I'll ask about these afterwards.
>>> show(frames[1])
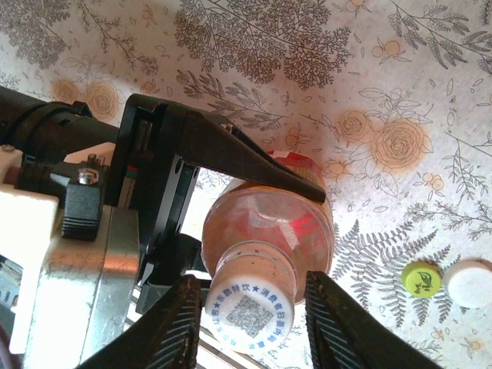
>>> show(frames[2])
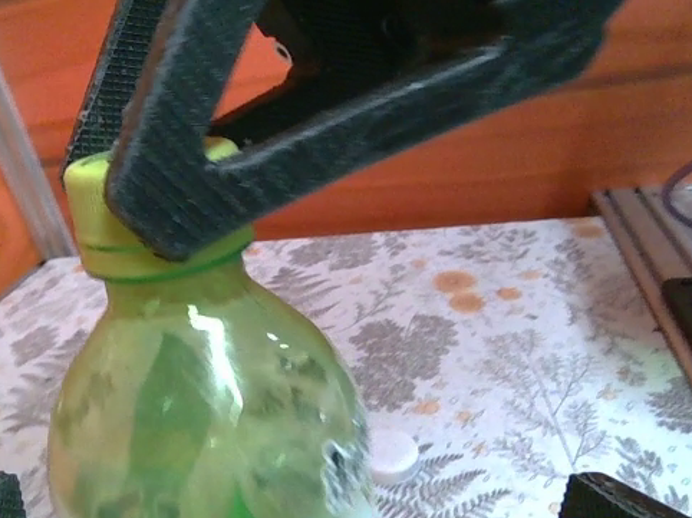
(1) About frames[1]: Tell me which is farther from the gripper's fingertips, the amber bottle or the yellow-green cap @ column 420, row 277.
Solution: The yellow-green cap
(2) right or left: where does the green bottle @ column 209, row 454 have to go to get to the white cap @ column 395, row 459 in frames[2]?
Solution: Right
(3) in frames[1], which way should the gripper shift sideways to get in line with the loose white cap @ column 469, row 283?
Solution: Right
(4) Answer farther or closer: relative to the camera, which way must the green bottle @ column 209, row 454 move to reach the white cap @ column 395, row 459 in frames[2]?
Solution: Farther
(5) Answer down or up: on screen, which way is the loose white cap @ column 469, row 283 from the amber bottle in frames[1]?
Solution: Down
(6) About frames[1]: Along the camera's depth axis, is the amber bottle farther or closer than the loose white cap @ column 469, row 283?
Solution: Closer
